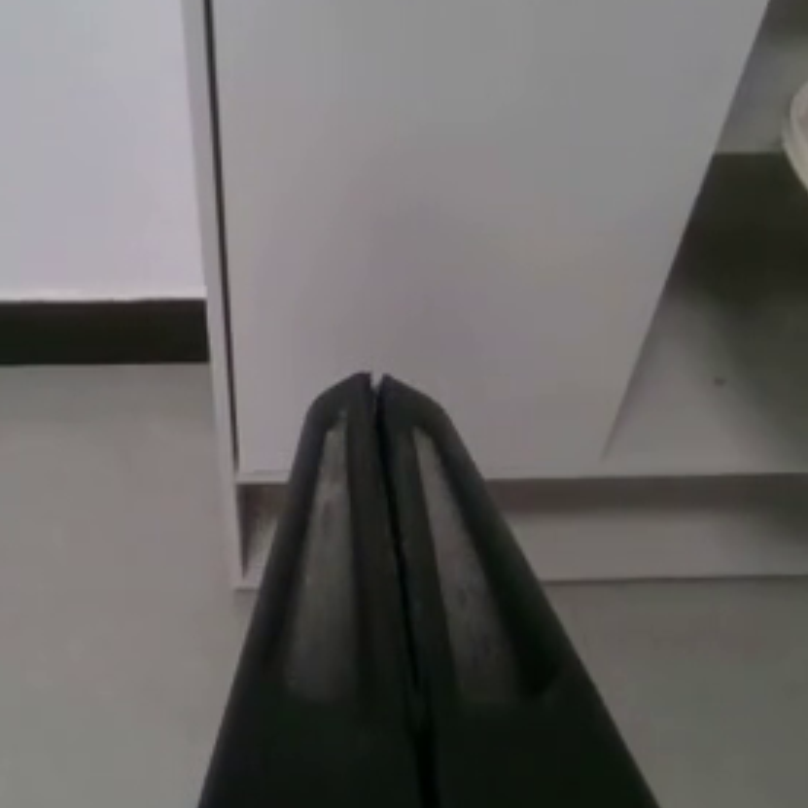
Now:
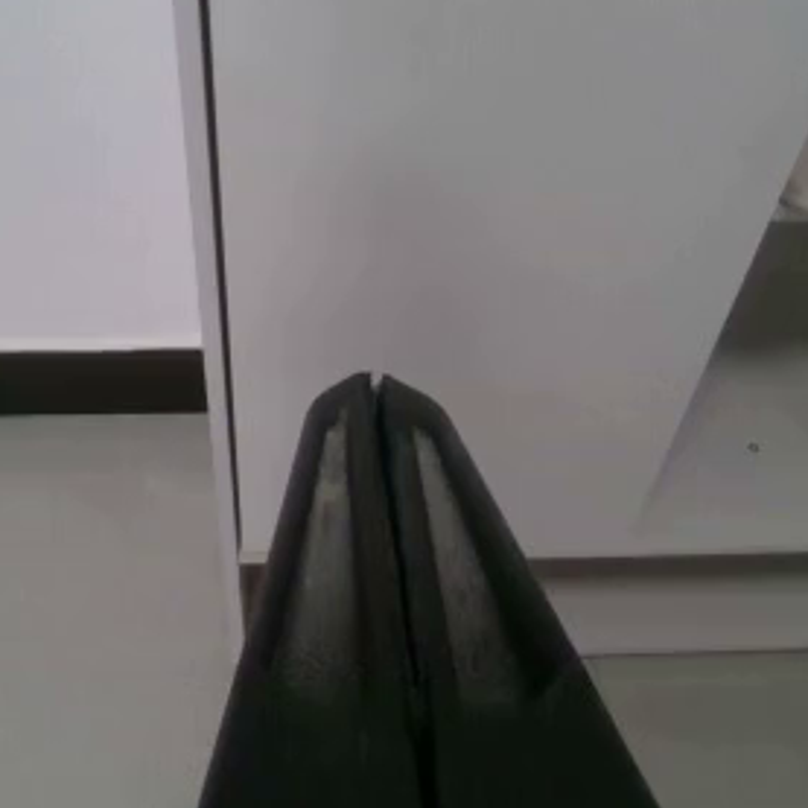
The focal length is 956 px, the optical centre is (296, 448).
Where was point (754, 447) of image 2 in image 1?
[717, 381]
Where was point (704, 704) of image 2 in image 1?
[672, 625]
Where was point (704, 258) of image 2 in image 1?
[658, 180]
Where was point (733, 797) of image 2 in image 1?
[699, 708]
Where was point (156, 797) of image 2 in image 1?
[159, 708]
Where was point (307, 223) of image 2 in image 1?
[300, 145]
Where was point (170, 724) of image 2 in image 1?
[173, 643]
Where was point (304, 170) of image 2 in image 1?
[298, 95]
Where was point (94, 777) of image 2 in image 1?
[102, 690]
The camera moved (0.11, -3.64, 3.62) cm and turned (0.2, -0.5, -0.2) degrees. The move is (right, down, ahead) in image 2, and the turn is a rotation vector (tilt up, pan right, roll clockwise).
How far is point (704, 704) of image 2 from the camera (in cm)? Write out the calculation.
Match in image 1: (672, 625)
Lens distortion: small
Without the rotation = (672, 625) rotated by (-0.2, 0.5, 0.2) degrees = (681, 630)
Shift in y = 630 − 704 = -74 px
Pixels from centre = 630 − 448 = 182 px
Depth = (focal length × move down − pixels from centre × move ahead) ÷ shift = (956 × (-3.64) − 182 × 3.62) ÷ (-74) = (-3479.84 − 658.84) ÷ (-74) = -4138.68 ÷ (-74) = 55.9 cm
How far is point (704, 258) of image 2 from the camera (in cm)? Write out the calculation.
Match in image 1: (658, 180)
Lens distortion: small
Without the rotation = (658, 180) rotated by (-0.2, 0.5, 0.2) degrees = (668, 184)
Shift in y = 184 − 258 = -74 px
Pixels from centre = 184 − 448 = -264 px
Depth = (focal length × move down − pixels from centre × move ahead) ÷ shift = (956 × (-3.64) − (-264) × 3.62) ÷ (-74) = (-3479.84 − (-955.68)) ÷ (-74) = -2524.16 ÷ (-74) = 34.1 cm
